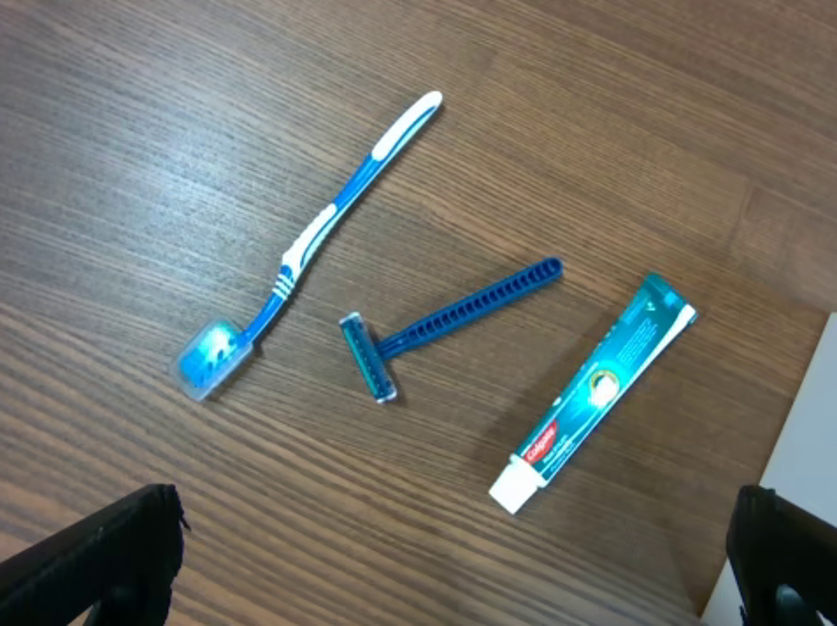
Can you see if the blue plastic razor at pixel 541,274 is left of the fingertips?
No.
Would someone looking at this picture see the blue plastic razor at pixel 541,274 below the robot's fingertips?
No.
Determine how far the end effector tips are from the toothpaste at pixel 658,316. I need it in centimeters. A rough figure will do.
23 centimeters.
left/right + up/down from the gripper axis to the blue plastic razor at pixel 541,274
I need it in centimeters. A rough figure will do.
Right 4 centimeters / down 4 centimeters.
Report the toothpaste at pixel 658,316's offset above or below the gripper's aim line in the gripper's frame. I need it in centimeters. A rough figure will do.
Down 6 centimeters.
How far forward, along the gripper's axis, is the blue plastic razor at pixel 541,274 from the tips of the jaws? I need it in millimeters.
196 millimeters.
